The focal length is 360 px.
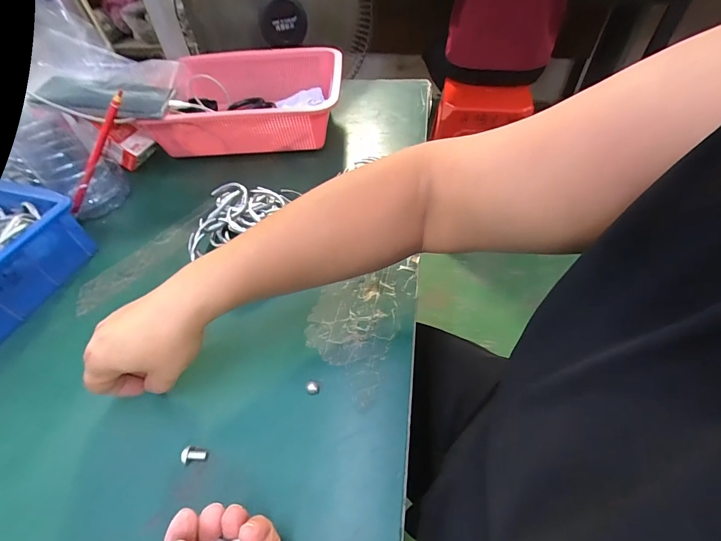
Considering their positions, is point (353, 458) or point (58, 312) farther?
point (58, 312)

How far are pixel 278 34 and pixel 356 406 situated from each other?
68.4 centimetres

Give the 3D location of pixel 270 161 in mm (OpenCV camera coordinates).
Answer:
(-134, -162, 535)

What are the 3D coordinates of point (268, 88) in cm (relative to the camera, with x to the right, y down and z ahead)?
(-16.4, -32.3, 63.8)

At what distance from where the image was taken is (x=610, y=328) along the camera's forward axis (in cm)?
17.2

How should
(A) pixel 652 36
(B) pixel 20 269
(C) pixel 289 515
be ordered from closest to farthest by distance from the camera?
(C) pixel 289 515 → (B) pixel 20 269 → (A) pixel 652 36

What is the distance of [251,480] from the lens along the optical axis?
0.878 ft

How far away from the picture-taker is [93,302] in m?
0.385

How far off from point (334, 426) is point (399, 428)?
52 mm

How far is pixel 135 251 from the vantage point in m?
0.428

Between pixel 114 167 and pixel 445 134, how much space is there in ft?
3.165

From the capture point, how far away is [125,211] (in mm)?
482

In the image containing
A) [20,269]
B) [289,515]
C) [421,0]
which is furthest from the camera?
[421,0]

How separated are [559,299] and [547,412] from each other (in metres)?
0.061

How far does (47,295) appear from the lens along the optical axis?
0.394 metres

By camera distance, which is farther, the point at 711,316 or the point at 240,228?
the point at 240,228

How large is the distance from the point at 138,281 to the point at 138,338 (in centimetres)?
17.9

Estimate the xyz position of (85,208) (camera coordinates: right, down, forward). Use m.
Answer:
(-0.368, -0.084, 0.482)

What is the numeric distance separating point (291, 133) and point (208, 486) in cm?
42.5

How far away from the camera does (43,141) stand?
455 millimetres

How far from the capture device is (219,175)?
1.711 feet

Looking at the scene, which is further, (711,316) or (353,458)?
(353,458)

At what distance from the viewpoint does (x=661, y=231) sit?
0.518 ft
